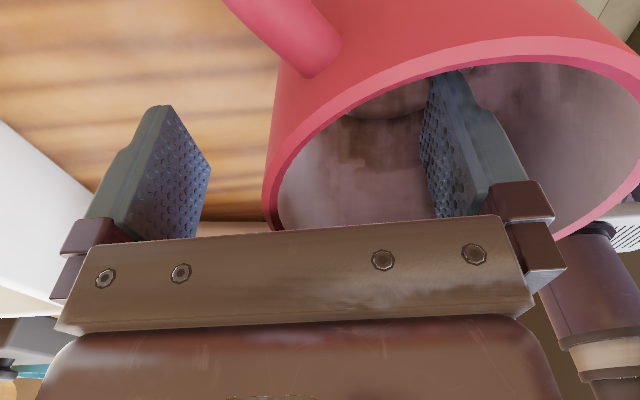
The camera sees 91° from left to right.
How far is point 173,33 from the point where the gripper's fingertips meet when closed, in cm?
7.0

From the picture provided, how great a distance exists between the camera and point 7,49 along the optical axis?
5.39 inches

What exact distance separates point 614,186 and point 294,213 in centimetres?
8.6

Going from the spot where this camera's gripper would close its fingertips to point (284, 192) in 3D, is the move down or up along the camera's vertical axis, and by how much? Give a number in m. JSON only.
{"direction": "down", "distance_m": 0.027}

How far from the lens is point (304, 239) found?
69 mm

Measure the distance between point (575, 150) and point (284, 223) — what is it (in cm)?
8.7

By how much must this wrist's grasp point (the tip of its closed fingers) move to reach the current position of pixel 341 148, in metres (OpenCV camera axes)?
(0.016, 0.005, 0.019)

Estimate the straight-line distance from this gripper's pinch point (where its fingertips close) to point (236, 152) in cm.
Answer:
7.9

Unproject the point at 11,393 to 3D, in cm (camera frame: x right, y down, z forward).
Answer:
(-71.4, 44.8, 72.3)

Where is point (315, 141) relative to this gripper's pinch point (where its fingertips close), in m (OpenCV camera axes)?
(0.004, 0.004, 0.007)

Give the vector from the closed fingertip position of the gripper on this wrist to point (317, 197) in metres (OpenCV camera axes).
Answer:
(0.005, 0.029, -0.008)

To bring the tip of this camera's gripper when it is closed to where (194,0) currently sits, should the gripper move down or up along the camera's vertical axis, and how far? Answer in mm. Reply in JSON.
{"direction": "up", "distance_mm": 49}

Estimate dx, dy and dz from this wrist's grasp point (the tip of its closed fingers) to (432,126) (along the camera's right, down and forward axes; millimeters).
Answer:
(47, 3, -15)

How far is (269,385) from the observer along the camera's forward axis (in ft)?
0.17

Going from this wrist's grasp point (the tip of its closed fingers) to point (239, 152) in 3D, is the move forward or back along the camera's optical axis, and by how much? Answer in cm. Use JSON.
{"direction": "forward", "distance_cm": 6.5}

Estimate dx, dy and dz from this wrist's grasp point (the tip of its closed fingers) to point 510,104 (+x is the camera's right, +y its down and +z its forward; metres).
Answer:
(0.078, -0.006, -0.010)

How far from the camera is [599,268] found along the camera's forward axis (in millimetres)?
596

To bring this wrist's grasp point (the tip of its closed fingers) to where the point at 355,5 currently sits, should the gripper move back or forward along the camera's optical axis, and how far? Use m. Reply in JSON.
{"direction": "back", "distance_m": 0.061}

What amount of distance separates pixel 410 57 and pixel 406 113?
121 millimetres

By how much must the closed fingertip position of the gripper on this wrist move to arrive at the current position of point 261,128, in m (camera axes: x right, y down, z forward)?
(-0.027, -0.011, 0.049)
